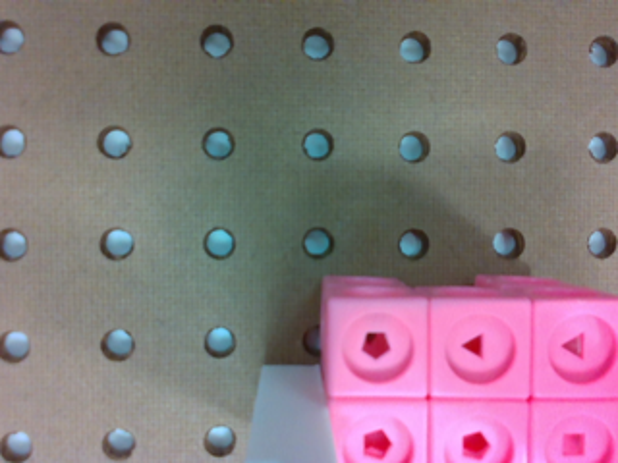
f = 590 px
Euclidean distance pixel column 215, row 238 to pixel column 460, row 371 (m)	0.07
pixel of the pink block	column 474, row 371
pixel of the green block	Can't see any green block.
